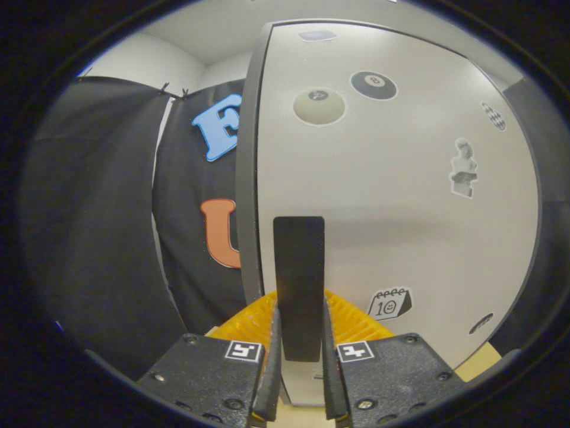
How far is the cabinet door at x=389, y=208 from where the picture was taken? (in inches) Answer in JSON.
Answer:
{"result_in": 5.4}
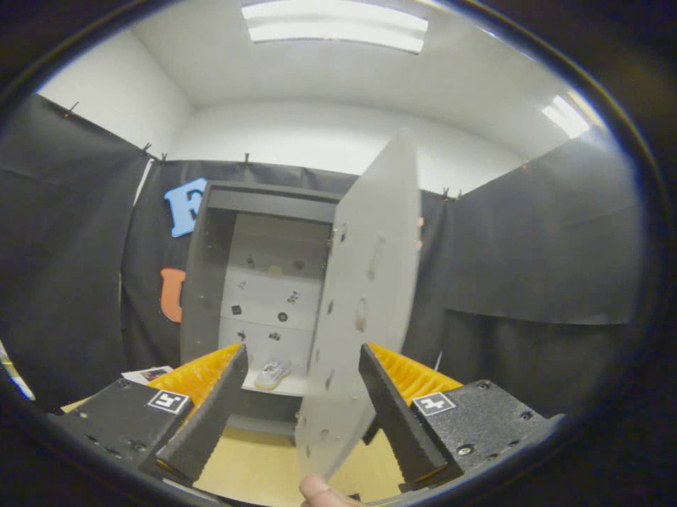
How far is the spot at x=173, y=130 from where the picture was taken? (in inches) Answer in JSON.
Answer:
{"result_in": 52.0}
